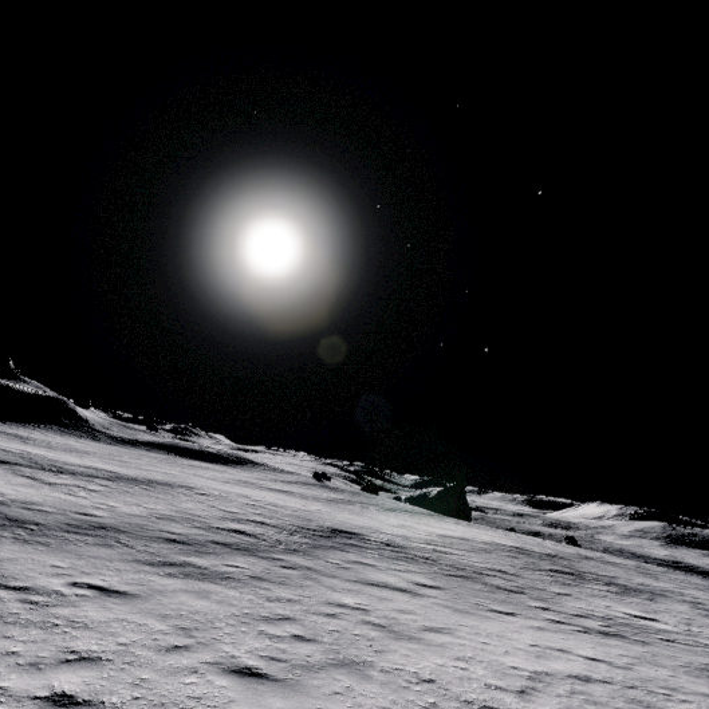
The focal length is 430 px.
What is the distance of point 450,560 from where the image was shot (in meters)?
21.3

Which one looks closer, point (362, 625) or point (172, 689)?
point (172, 689)

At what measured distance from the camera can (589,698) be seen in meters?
7.45

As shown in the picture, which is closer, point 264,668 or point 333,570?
point 264,668

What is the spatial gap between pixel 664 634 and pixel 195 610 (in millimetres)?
16136

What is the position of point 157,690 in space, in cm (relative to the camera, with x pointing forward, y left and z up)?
(503, 244, -421)

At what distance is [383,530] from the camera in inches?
1114

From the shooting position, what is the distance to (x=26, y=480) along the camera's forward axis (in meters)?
19.1

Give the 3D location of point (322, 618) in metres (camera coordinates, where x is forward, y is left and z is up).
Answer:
(9.02, 0.71, -5.86)

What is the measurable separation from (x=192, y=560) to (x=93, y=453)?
36.0 m

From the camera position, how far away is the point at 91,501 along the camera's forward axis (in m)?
17.3

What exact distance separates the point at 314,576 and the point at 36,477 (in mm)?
16280

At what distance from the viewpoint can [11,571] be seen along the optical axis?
8.22 metres

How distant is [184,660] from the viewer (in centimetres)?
595

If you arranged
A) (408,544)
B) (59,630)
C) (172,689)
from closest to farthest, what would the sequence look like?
(172,689) → (59,630) → (408,544)

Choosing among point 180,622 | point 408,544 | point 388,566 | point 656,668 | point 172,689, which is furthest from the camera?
point 408,544

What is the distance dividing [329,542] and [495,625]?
9651 mm

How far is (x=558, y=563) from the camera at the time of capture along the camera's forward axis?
29.9 metres

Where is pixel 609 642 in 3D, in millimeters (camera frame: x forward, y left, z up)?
(11915, -7315, -8400)

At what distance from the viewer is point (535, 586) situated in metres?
19.1

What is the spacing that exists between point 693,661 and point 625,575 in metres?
23.2

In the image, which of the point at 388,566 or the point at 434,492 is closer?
the point at 388,566

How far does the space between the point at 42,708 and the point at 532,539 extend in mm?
50575
